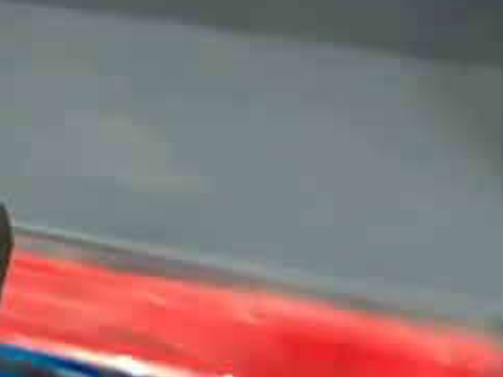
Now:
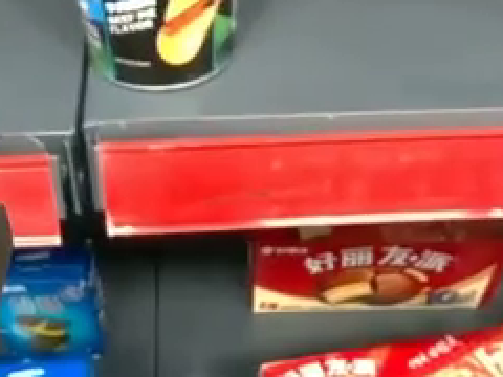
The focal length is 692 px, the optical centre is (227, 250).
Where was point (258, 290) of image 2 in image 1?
out of view
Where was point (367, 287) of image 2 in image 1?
out of view
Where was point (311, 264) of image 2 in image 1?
out of view
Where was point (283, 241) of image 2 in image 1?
out of view
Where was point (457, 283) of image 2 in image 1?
out of view
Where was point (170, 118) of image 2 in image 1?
out of view
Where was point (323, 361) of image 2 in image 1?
out of view
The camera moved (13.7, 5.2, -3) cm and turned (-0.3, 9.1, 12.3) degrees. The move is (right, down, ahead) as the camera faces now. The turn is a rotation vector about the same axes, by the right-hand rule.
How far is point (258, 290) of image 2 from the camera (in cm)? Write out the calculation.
Match in image 1: out of view, so can't triangulate
Estimated depth ~ 67.8 cm
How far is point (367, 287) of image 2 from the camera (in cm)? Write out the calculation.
Match in image 1: out of view, so can't triangulate
Estimated depth ~ 67.6 cm
